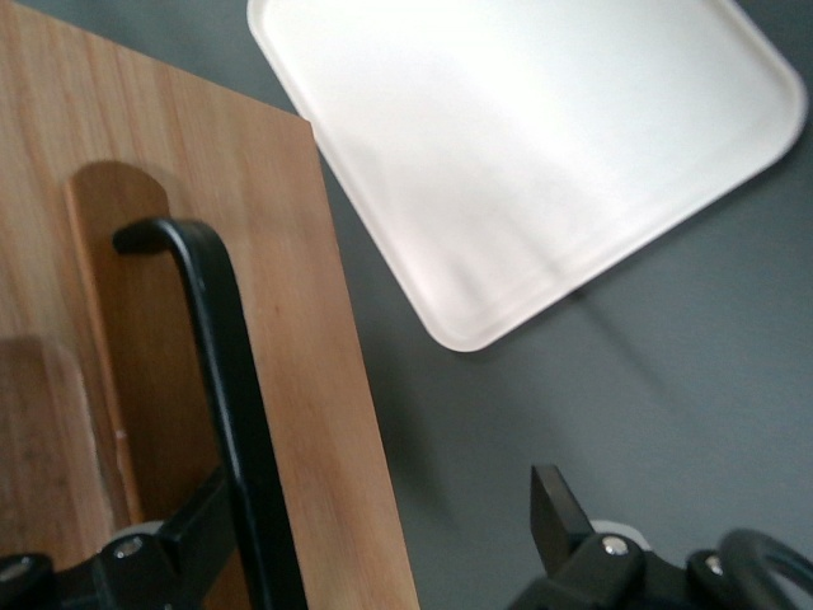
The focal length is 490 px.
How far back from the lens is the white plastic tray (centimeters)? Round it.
36 cm

